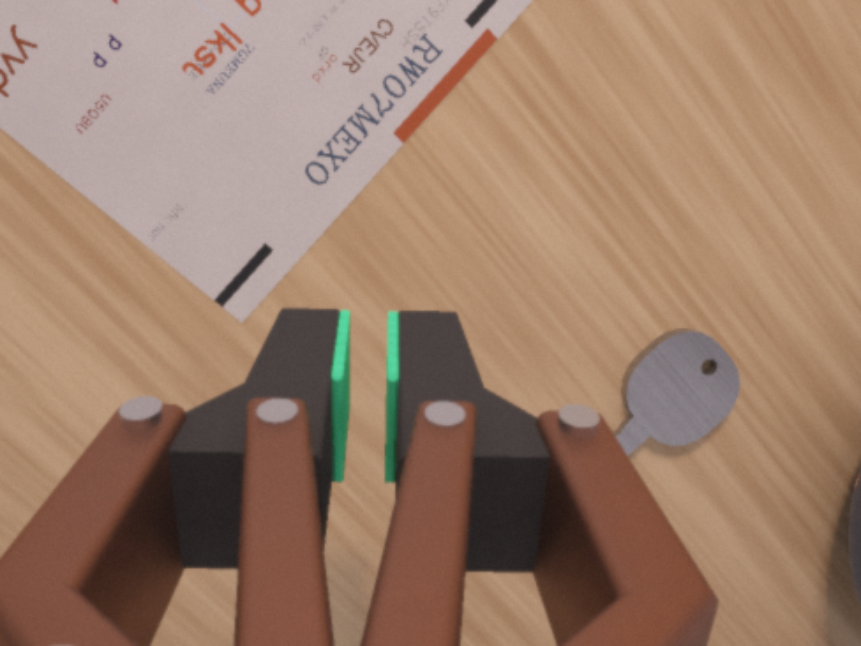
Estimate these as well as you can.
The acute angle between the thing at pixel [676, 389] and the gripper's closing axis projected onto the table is 44°.
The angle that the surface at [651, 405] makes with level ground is 0°.
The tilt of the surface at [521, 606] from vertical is 90°.
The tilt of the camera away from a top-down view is 19°.
